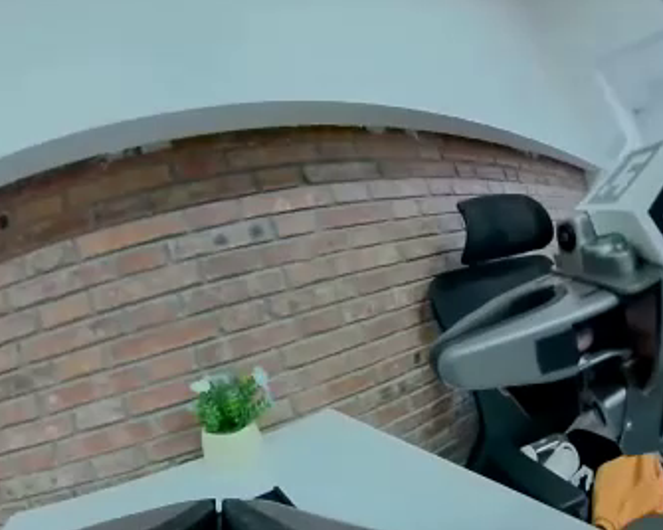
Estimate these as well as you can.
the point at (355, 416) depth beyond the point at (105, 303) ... 0.269 meters
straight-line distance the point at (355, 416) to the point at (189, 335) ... 0.492 meters
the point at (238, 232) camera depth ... 0.673 meters
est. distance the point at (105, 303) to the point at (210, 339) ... 0.241 meters
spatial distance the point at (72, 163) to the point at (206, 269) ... 0.392 meters
